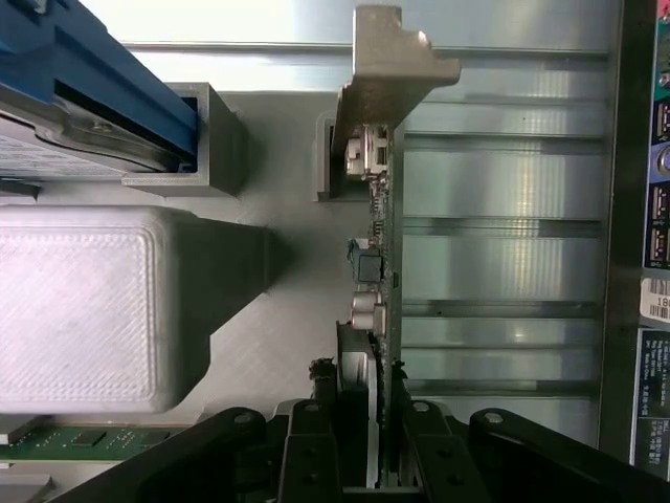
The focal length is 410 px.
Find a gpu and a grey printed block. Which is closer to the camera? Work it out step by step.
Gpu: pixel (377, 262), depth ≈ 13.2 cm
Grey printed block: pixel (84, 303), depth ≈ 5.2 cm
Depths: 5.2 < 13.2
Closer: grey printed block
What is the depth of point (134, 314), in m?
0.052
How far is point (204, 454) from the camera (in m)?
0.088
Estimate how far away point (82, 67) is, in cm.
8.2
